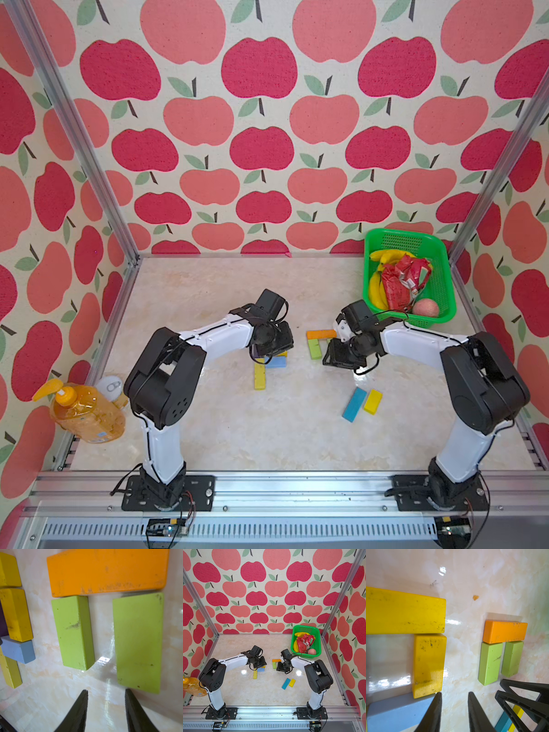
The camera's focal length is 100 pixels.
the orange block seen at <107, 571> distance from viewpoint (metres): 0.063
measured depth of the spot at pixel <91, 567> (metres): 0.068
the spot at pixel <104, 615> z distance from camera (metres): 0.089
the spot at pixel <54, 725> observed depth (metres): 0.195
farther from lens, the spot at pixel <174, 648> or the spot at pixel <52, 701>: spot at pixel <52, 701>
camera-to-spot at pixel <140, 614> distance (metres): 0.058
